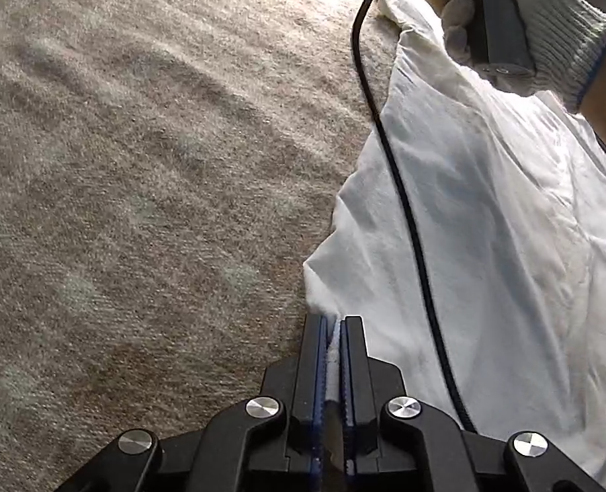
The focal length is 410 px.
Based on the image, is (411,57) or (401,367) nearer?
(401,367)

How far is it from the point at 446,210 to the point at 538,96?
0.30 meters

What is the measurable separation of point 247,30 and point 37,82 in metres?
0.11

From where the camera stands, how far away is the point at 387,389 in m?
0.09

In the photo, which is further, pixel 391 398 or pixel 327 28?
pixel 327 28

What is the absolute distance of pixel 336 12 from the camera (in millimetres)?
242

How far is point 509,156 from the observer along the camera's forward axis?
26.3 centimetres

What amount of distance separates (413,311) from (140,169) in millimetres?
122

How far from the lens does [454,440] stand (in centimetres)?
6.7

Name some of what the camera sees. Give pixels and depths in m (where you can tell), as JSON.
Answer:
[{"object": "small white garment", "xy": [514, 229], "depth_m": 0.220}, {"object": "black cable", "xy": [395, 176]}, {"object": "beige checked blanket", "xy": [63, 136], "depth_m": 0.128}]

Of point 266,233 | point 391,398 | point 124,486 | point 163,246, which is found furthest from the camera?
point 266,233

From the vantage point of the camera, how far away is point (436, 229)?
0.19 meters

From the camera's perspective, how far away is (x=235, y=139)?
0.16m

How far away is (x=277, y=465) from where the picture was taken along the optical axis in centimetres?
6.9

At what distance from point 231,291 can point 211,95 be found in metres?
0.09

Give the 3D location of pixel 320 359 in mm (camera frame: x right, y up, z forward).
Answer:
(4, -30, 105)

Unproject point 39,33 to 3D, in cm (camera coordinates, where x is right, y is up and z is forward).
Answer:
(-12.2, 9.3, 13.8)

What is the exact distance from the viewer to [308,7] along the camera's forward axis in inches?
9.06
